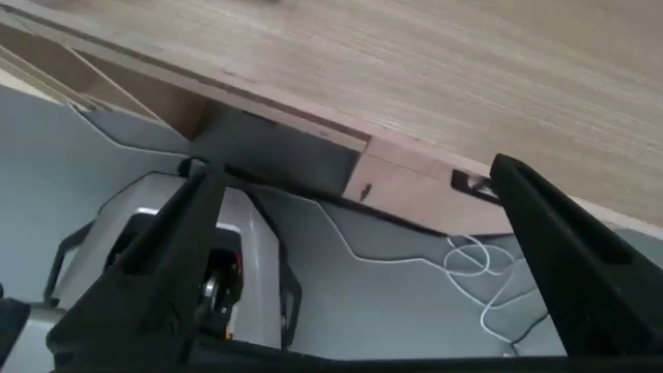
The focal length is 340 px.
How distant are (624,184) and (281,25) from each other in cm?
38.8

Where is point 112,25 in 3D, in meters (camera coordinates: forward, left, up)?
(0.336, 0.220, 0.160)

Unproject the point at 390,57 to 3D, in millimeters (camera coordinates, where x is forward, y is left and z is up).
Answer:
(348, -61, 131)

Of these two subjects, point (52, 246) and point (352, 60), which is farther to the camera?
point (52, 246)

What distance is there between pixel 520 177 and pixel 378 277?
3.216ft

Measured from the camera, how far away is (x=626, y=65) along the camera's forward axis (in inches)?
14.28

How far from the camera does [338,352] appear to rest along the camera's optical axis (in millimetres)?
1018

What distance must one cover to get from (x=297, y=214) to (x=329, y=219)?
0.100 meters

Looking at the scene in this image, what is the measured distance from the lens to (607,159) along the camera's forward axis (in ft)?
1.137

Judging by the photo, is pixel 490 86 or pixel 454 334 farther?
pixel 454 334

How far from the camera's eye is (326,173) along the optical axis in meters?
1.047

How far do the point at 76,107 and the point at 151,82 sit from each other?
492 millimetres

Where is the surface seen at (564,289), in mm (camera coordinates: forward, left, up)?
(84, -58, -26)

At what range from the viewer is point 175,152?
1.037 m

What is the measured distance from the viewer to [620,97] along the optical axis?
0.357 metres

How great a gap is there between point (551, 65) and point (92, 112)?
1.213 meters

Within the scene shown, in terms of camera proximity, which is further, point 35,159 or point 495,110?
point 35,159

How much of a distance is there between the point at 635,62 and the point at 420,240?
0.761 metres

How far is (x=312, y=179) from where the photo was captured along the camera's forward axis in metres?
1.043

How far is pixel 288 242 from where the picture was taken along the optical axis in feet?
3.393

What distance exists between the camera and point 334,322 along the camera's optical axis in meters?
1.021
